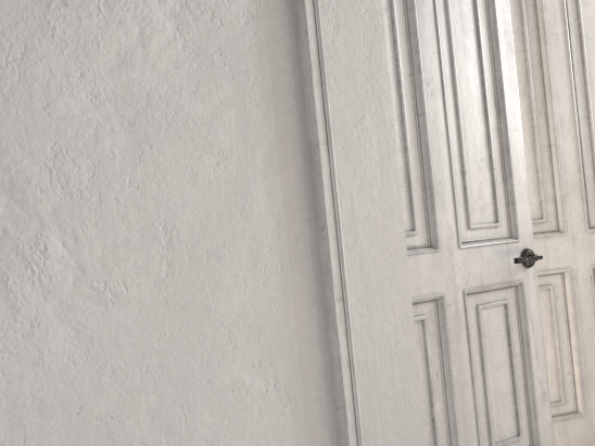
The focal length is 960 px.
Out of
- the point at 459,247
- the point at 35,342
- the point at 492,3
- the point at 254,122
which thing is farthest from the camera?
the point at 492,3

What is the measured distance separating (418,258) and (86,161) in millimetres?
1333

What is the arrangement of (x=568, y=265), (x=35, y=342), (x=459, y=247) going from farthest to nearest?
(x=568, y=265)
(x=459, y=247)
(x=35, y=342)

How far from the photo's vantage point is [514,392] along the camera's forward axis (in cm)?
379

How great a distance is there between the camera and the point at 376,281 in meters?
3.29

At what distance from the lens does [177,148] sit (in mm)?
2821

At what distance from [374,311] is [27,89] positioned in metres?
1.36

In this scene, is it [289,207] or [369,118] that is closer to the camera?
[289,207]

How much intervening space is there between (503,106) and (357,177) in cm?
92

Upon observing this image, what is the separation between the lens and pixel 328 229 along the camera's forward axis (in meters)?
3.10

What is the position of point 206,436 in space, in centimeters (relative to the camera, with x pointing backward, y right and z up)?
(-280, -26, -62)

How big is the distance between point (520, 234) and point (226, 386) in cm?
156

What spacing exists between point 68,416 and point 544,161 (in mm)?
2703

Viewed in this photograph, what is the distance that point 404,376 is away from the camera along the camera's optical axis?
10.9ft

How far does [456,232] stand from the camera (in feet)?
11.8

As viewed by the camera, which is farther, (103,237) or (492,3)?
(492,3)

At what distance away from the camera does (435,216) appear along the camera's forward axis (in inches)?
139

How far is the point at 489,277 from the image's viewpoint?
12.2 ft

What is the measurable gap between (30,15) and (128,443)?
116 cm

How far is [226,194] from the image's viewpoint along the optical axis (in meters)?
2.92

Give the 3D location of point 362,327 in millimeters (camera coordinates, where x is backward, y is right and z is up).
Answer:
(-3228, 218, -351)

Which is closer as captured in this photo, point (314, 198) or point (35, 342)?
point (35, 342)

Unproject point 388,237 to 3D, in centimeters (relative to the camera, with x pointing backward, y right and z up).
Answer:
(-334, 32, -5)
